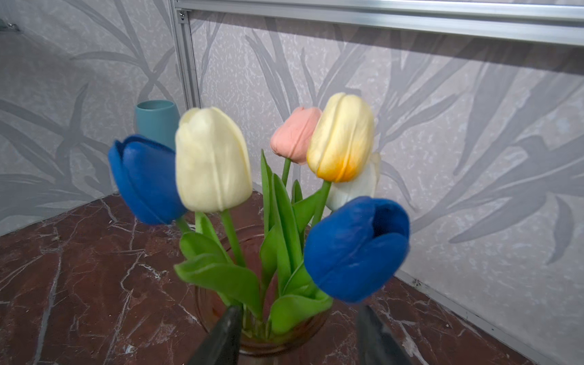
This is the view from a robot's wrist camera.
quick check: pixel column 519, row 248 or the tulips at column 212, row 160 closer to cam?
tulips at column 212, row 160
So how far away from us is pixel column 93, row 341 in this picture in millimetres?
319
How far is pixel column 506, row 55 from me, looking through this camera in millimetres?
276
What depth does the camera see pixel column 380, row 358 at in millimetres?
67
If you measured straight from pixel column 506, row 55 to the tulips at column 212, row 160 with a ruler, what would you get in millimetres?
372
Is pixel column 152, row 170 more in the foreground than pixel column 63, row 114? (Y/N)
Y.
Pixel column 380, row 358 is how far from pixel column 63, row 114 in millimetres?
723
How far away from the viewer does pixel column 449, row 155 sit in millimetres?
352
